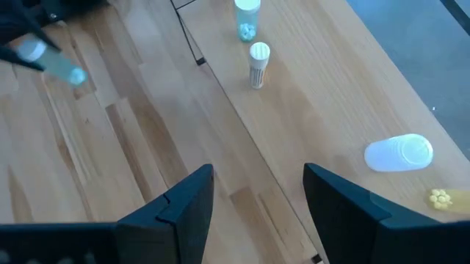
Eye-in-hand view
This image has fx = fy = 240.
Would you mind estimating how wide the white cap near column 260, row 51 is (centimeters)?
1.6 centimeters
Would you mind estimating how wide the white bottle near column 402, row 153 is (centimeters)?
3.4 centimeters
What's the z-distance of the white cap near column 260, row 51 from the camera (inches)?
8.4 inches
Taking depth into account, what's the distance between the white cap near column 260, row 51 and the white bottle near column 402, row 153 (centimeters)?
15.4 centimeters
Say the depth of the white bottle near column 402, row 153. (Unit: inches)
8.2 inches
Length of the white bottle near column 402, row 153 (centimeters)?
6.3 centimeters
